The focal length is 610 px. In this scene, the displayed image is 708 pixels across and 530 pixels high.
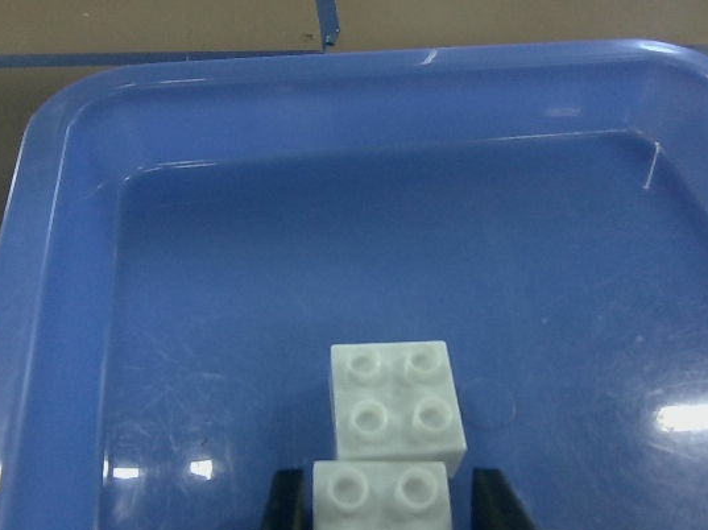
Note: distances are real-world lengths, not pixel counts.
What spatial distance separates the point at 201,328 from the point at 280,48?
16.2 cm

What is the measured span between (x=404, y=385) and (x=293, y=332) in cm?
4.7

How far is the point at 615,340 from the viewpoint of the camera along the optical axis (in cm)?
19.9

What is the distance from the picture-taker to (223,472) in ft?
0.541

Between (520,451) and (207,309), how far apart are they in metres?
0.106

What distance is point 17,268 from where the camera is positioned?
0.171 meters

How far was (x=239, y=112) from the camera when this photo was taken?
234mm

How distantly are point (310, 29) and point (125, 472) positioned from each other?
0.229 m

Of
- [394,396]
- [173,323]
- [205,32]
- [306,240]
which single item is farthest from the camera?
[205,32]

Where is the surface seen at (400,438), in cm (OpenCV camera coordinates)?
(1.2, 4.4, 15.3)

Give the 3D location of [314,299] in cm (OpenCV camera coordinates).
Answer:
(-1.3, 1.2, 20.3)

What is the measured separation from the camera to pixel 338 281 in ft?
0.684

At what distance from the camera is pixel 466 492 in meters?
0.165

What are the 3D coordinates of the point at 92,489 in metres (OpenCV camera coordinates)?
(-0.069, 0.060, 0.160)

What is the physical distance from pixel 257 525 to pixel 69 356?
0.243ft

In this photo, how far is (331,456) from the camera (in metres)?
0.169

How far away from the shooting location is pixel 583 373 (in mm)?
190

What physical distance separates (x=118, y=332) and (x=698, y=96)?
0.230 metres

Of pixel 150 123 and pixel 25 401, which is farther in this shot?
pixel 150 123

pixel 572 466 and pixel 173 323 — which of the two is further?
pixel 173 323

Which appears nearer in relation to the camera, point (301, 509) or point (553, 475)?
point (301, 509)

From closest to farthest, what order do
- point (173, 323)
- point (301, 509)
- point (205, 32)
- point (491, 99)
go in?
point (301, 509), point (173, 323), point (491, 99), point (205, 32)

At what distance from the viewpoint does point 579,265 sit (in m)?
0.218
